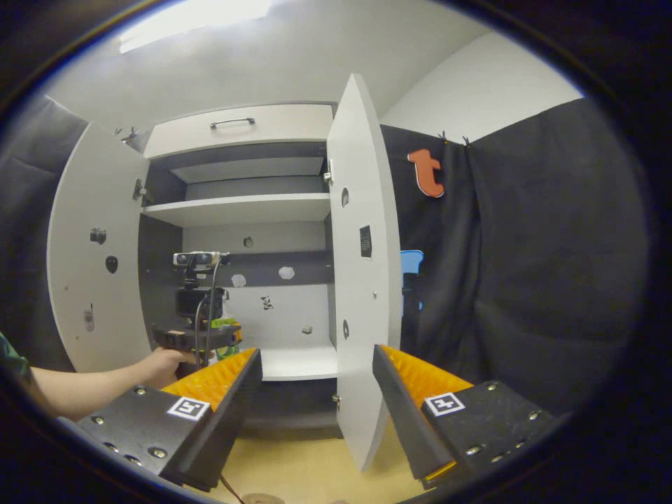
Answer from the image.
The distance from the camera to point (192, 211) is 45.8 cm.
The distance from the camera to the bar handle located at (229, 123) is 43.1 cm.
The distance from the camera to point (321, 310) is 73.2 cm.
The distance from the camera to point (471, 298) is 97.2 cm.
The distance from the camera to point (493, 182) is 90.5 cm.
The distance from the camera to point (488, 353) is 84.3 cm.
